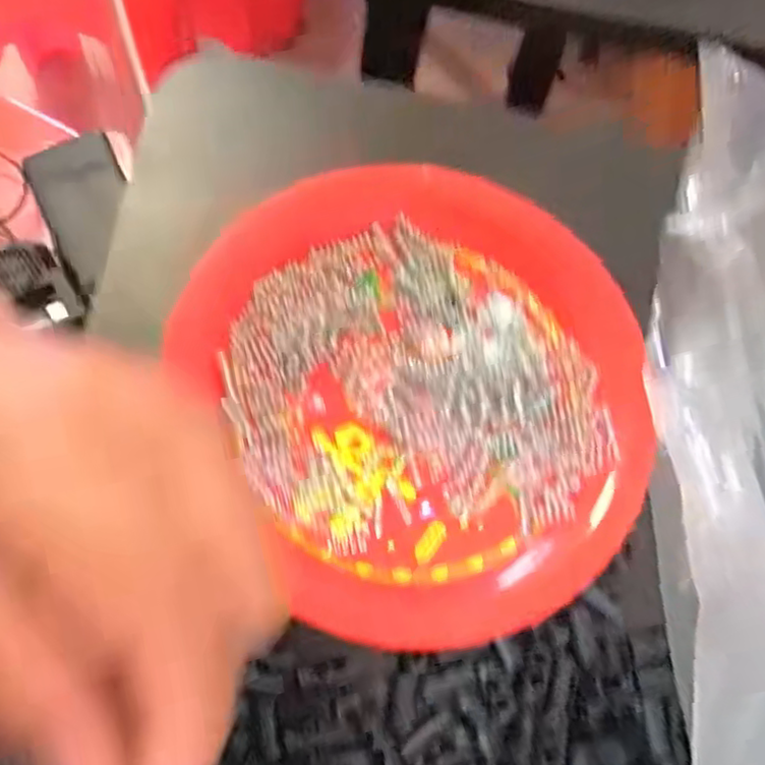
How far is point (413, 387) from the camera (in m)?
0.226
